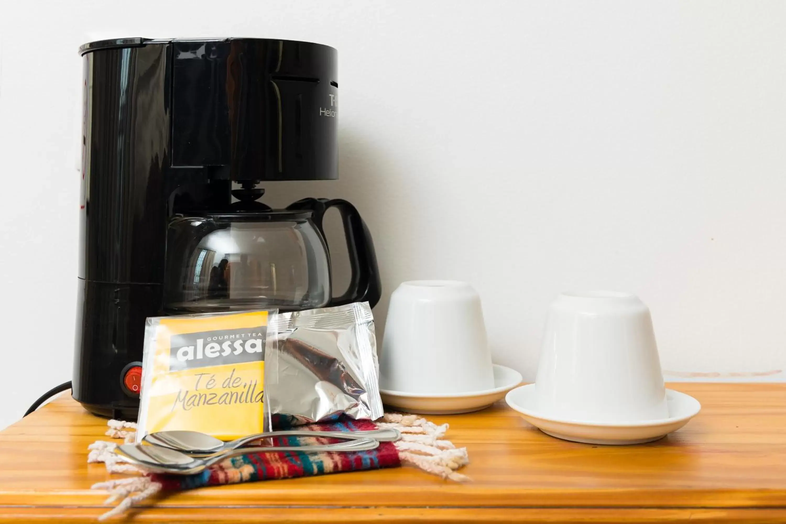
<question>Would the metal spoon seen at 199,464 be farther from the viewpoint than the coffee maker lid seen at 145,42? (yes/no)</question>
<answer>No</answer>
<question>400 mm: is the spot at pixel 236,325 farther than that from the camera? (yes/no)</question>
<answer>Yes</answer>
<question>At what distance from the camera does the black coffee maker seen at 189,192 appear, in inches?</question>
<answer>I'd say 29.7 in.</answer>
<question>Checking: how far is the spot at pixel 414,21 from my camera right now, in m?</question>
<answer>0.885 m, roughly.</answer>
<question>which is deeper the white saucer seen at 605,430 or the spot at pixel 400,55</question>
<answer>The farther one is the spot at pixel 400,55.</answer>
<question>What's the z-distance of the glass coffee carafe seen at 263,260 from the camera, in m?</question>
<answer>It's roughly 0.749 m from the lens.</answer>
